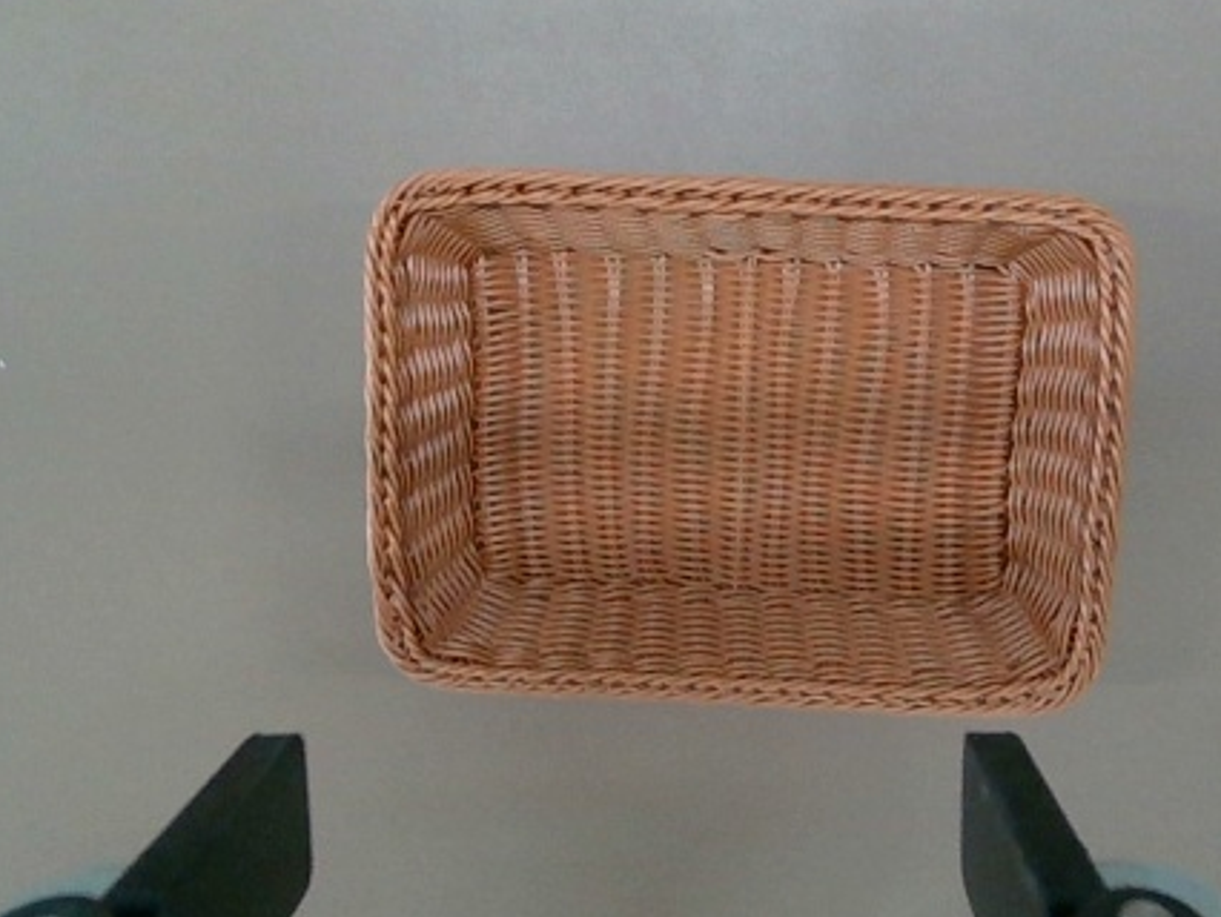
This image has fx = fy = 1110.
the brown basket est. width (inches):
9
the brown basket span (inches):
13
